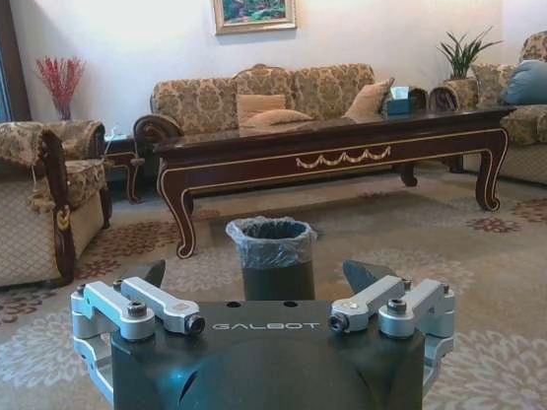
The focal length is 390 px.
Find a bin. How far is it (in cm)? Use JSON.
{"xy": [271, 256], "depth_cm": 107.9}
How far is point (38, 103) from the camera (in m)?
3.583
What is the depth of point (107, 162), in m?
2.536
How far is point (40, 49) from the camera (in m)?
3.524
